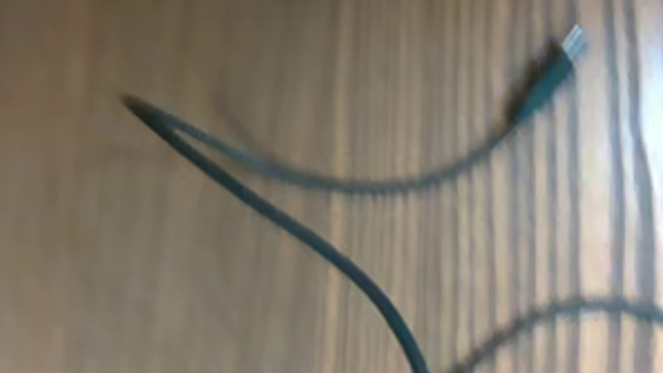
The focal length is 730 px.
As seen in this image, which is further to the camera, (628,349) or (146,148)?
(146,148)

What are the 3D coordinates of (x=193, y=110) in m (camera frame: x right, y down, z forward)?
(-0.064, -0.035, 0.334)

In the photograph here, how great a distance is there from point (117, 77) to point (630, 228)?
24.1 cm

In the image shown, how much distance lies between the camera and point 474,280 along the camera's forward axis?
31.8 centimetres

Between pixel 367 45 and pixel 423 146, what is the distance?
5.3 cm

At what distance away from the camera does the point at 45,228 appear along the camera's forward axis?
1.093ft

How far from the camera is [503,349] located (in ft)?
1.030

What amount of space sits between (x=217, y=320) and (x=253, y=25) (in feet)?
0.446

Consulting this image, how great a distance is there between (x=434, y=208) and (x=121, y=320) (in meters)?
0.150

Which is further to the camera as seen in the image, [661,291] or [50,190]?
[50,190]

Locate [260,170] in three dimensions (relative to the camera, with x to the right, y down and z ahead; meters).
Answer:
(-0.033, -0.007, 0.329)

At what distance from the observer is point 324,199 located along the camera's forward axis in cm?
32.6

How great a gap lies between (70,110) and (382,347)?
0.181 meters

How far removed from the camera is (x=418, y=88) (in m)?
0.328

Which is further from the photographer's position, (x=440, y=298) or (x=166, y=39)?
(x=166, y=39)

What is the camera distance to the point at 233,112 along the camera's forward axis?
1.091 ft

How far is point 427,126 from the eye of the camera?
0.326 m

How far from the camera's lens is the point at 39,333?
0.328m

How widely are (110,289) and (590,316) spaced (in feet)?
0.698

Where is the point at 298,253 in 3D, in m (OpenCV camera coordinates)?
(-0.015, 0.030, 0.324)

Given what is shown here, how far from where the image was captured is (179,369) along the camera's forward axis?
322 mm
